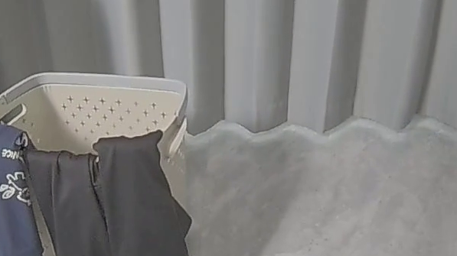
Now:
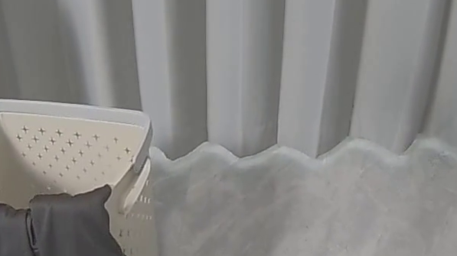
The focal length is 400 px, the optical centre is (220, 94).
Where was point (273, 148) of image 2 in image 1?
[284, 126]
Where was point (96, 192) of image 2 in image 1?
[151, 135]
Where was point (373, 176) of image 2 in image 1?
[374, 150]
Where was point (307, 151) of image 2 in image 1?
[314, 128]
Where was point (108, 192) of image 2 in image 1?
[159, 137]
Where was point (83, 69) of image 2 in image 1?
[113, 53]
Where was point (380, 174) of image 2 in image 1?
[381, 148]
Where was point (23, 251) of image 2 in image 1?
[84, 190]
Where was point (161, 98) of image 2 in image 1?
[185, 78]
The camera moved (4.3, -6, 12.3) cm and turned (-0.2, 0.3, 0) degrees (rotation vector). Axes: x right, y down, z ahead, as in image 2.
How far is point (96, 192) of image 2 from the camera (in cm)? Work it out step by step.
Same point in image 1: (151, 135)
Lens distortion: too large to triangulate
Estimated depth ≈ 46.5 cm
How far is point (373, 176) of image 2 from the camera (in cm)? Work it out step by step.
Same point in image 1: (374, 150)
Lens distortion: too large to triangulate
Estimated depth ≈ 105.1 cm
